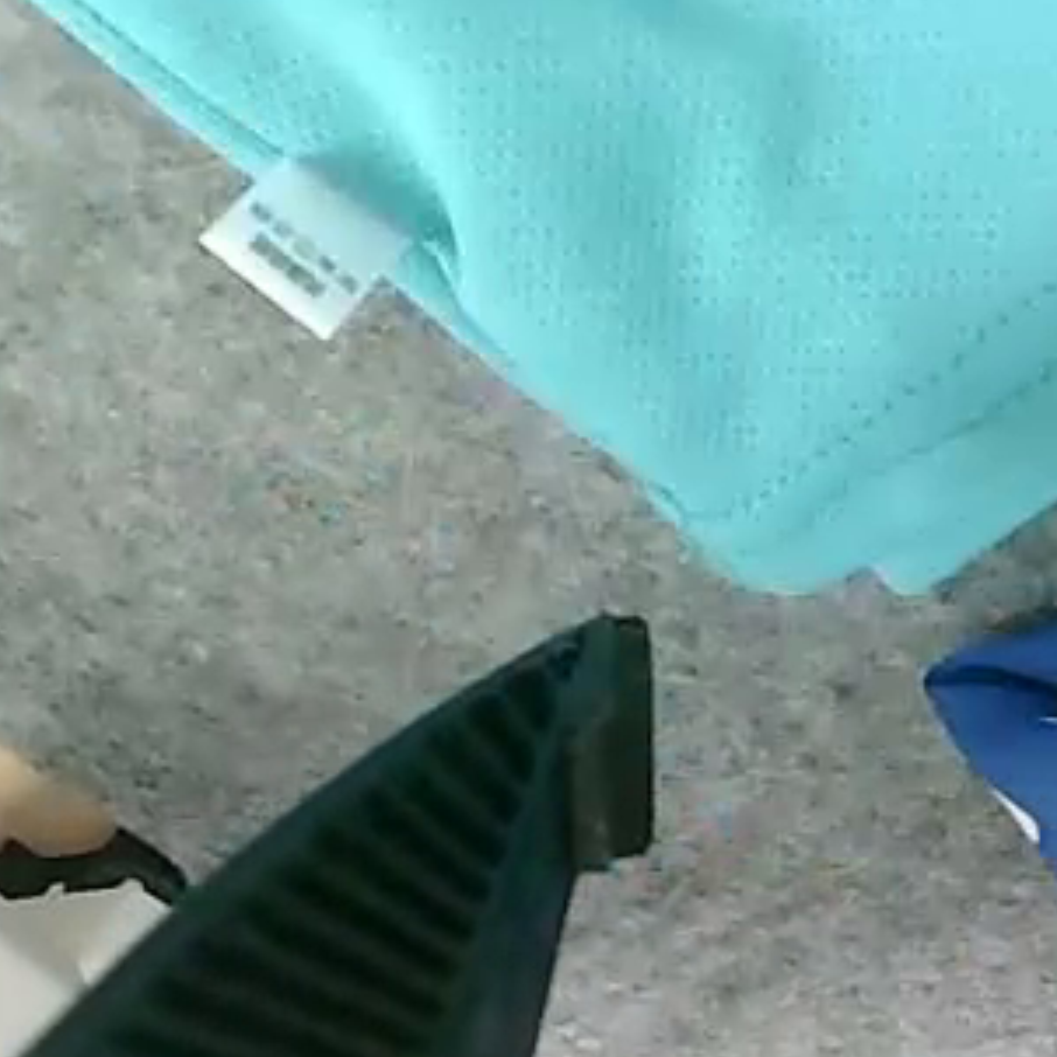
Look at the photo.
camera-to-teal shirt distance (millimetres) ... 143
the small white label est. width (millimetres) ... 15
